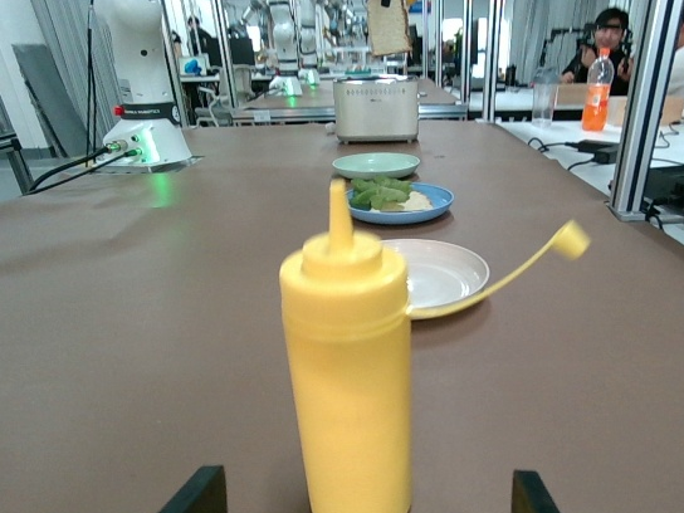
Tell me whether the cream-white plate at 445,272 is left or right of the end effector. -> right
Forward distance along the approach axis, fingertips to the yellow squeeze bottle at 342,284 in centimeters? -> 5.3
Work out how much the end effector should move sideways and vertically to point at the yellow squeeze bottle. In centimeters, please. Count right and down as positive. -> (-1.6, -6.2)
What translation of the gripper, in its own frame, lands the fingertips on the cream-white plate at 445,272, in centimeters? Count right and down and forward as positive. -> (6.4, -4.6, 44.0)
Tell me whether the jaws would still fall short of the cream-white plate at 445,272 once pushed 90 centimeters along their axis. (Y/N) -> N
